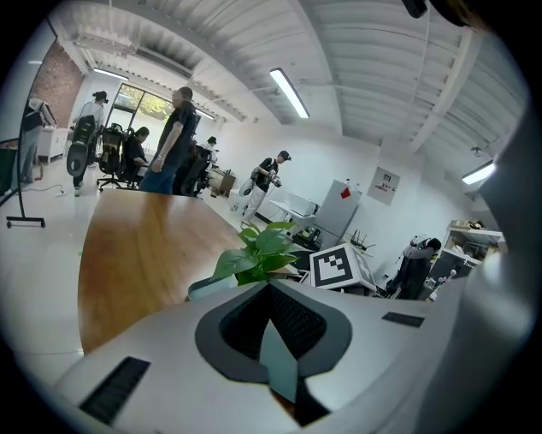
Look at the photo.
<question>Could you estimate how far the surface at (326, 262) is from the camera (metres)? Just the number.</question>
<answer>0.18</answer>
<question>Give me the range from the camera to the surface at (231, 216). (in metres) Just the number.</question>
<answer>3.08</answer>
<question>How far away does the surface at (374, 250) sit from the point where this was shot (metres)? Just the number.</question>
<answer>2.12</answer>
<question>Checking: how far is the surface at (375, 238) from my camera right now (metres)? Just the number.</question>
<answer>2.13</answer>
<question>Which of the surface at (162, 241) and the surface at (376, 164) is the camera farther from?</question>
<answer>surface at (376, 164)</answer>
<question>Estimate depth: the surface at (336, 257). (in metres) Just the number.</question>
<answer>0.17</answer>
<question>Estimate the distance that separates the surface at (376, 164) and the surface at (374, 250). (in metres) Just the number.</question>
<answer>1.83</answer>
